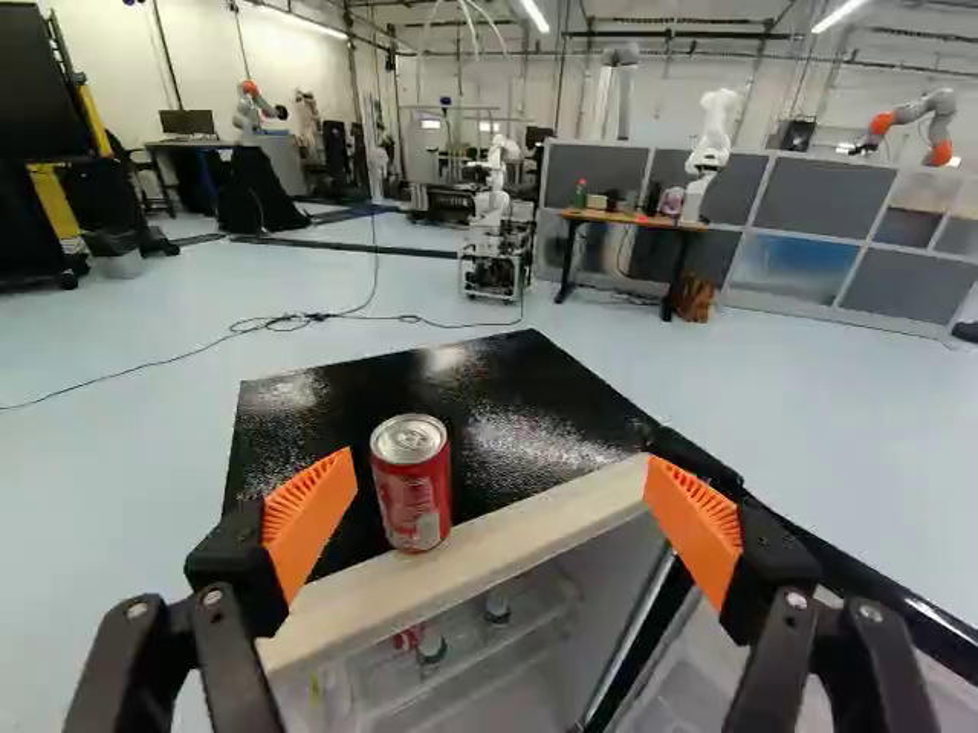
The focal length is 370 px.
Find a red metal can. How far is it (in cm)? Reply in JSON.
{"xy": [410, 497], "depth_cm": 26.4}
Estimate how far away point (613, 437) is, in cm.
44.0
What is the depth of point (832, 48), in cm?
565.0
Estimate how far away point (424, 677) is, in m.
0.567
